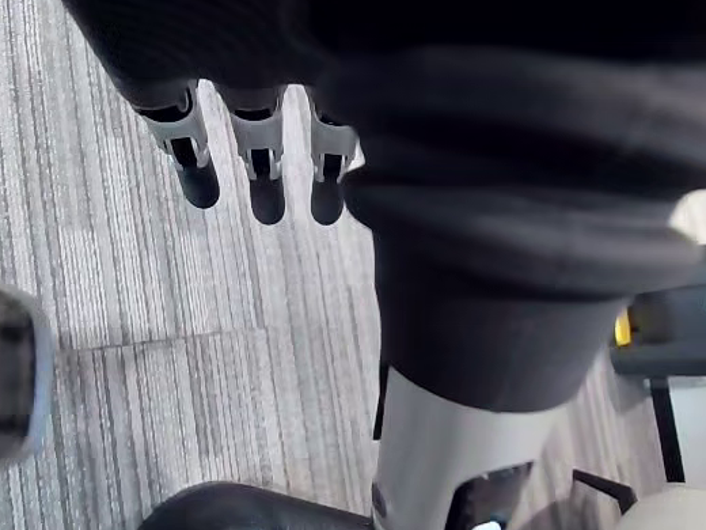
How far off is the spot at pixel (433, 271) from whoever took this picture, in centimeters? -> Estimated at 6.3 cm.
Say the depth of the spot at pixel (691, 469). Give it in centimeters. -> Roughly 108.2 cm from the viewpoint.
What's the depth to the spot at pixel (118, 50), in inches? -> I'd say 3.4 in.
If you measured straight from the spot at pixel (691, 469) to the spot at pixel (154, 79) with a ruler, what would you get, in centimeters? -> Approximately 148.5 cm.
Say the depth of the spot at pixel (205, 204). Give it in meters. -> The depth is 0.184 m.
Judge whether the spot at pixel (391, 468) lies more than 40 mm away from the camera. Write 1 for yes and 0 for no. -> 1
